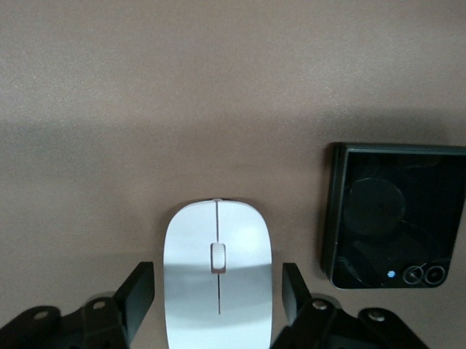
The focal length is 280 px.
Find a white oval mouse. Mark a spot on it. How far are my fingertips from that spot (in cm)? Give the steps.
Where the fingertips would meet: pixel (217, 284), depth ≈ 16.4 cm
White oval mouse: pixel (217, 251), depth ≈ 14.3 cm
Forward = object depth - fingertip depth = 14.3 - 16.4 = -2.1 cm
Right of the fingertips ≈ 0.1 cm
Down from the fingertips ≈ -2.5 cm
Total distance = √(forward² + right² + down²) = √((-2.1)² + 0.1² + (-2.5)²) = 3.3 cm
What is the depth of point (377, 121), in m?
0.155
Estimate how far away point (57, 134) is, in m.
0.146
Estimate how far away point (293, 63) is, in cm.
14.6
